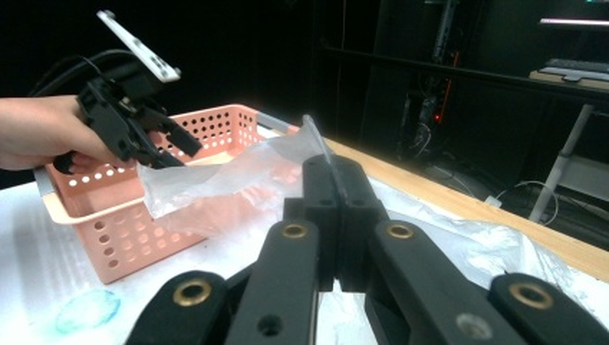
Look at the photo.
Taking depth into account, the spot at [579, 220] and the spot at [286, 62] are 1.62 m apart.
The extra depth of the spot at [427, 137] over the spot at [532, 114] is 0.46 m.
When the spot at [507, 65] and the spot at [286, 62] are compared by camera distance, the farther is the spot at [507, 65].
